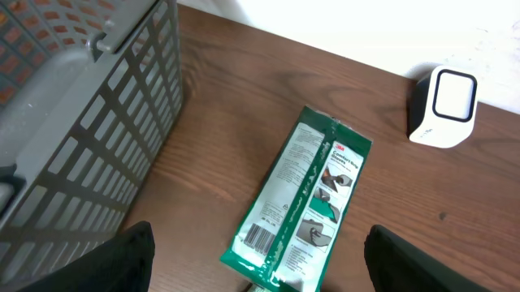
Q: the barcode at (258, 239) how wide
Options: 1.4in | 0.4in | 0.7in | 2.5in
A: 1.4in
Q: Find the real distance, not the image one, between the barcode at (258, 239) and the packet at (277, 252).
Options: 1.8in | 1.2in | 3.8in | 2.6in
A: 1.2in
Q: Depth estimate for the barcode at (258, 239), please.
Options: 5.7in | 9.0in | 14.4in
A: 14.4in
